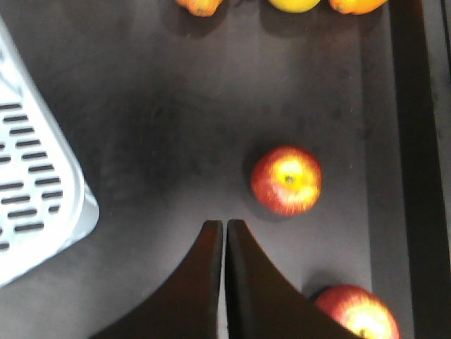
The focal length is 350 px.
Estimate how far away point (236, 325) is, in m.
0.082
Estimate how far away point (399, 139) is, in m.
0.458
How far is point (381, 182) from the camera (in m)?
0.442
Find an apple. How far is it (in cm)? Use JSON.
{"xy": [287, 176], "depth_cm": 35.8}
